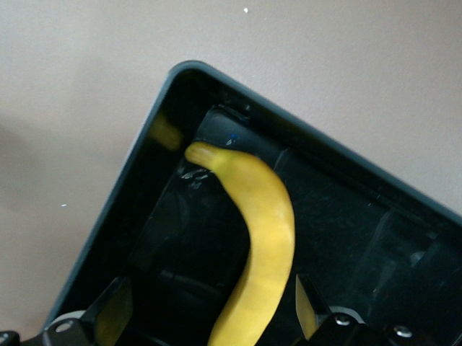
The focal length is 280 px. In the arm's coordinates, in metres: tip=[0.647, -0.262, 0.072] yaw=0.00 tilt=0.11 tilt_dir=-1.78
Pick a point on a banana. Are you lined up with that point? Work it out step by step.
Banana: at (258, 238)
Going straight down, the gripper lands at: (223, 229)
Offset right in the image ≈ 0.028 m
Offset up in the image ≈ 0.007 m, ignoring height (the point only appears below the landing spot because of the viewpoint)
Image right, in the arm's axes = (cos(yaw), sin(yaw)) = (cos(0.00), sin(0.00)) = (1.000, 0.000)
Image up, in the arm's axes = (-sin(yaw), cos(yaw)) = (0.000, 1.000)
Move = offset right × image right + offset up × image up = 0.028 × (1.000, 0.000) + 0.007 × (0.000, 1.000) = (0.028, 0.007) m
Goal = tip + move = (0.647, -0.262) + (0.028, 0.007) = (0.675, -0.255) m
Length of the move = √(0.028² + 0.007²) = 0.029 m
Lined up (within 0.02 m)? 0.029 ≥ 0.02, so no
